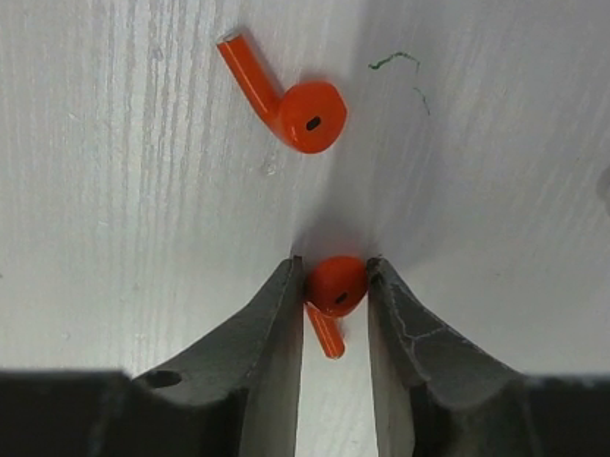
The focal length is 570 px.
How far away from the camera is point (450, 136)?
0.131m

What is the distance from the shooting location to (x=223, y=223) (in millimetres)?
147

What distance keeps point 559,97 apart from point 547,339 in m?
0.069

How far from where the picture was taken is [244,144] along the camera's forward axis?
0.136 meters

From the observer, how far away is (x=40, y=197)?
148mm

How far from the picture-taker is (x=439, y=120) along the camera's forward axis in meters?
0.129

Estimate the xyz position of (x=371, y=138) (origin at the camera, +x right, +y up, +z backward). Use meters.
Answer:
(0.016, 0.021, -0.133)

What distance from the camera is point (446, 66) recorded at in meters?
0.123

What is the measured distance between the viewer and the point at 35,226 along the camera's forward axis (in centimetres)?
15.3

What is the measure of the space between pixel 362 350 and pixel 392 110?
0.071m

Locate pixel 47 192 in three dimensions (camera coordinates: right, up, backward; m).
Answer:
(-0.064, 0.009, -0.147)

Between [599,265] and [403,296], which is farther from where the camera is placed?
[599,265]

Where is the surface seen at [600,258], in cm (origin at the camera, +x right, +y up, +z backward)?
(7.6, -0.8, -14.3)

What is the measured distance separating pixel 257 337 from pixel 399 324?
0.024 metres

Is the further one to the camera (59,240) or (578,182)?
(59,240)

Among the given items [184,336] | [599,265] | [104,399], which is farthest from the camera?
[184,336]

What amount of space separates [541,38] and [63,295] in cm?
13.9

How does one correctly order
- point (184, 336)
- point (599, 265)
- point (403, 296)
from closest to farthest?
1. point (403, 296)
2. point (599, 265)
3. point (184, 336)

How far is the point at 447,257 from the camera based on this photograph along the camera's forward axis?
0.146 metres

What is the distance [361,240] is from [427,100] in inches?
1.56

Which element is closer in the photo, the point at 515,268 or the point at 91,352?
the point at 515,268

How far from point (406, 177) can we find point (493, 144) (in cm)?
2.2

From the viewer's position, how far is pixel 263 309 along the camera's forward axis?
0.107m
